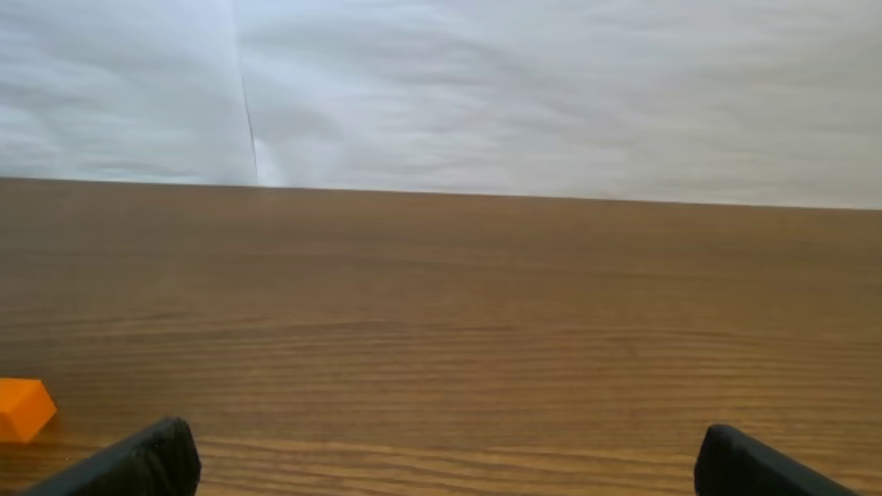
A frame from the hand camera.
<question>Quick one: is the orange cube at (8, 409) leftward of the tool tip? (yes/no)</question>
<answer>Yes</answer>
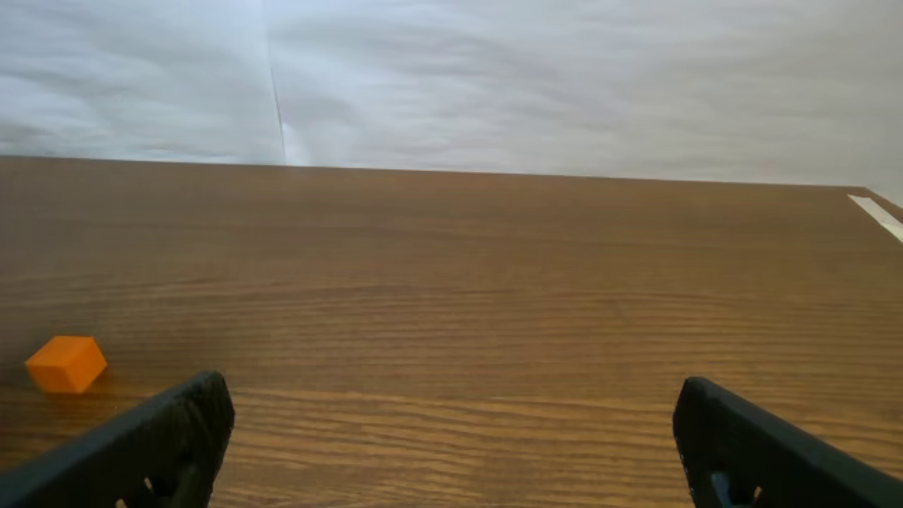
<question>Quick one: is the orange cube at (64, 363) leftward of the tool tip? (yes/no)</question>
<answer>Yes</answer>
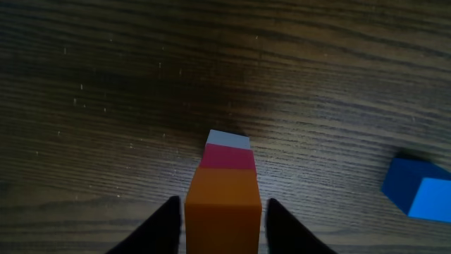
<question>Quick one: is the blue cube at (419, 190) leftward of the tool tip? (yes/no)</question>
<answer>No</answer>
